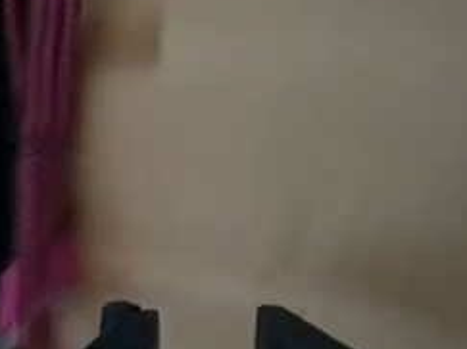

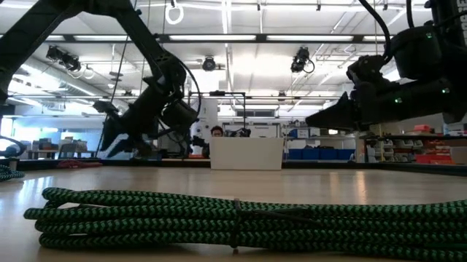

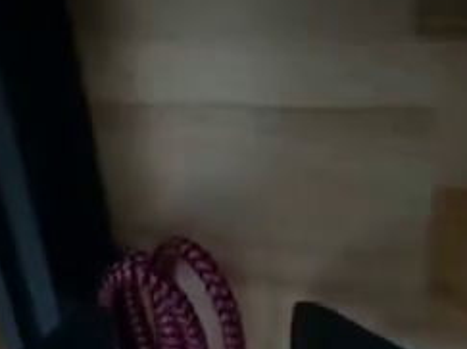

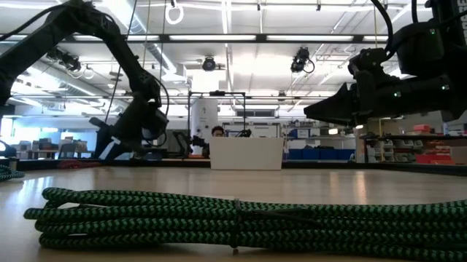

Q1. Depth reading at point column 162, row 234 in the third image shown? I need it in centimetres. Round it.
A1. 12 centimeters

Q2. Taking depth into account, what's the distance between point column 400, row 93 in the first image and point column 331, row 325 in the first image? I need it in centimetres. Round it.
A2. 5 centimeters

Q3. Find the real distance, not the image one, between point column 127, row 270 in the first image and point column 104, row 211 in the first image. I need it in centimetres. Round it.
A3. 2 centimeters

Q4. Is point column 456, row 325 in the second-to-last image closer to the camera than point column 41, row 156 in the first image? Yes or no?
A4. Yes

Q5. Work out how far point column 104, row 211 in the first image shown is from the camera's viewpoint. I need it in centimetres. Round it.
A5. 17 centimeters

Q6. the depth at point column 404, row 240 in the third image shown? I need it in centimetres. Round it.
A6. 10 centimeters

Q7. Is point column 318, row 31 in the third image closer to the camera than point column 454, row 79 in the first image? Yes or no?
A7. Yes

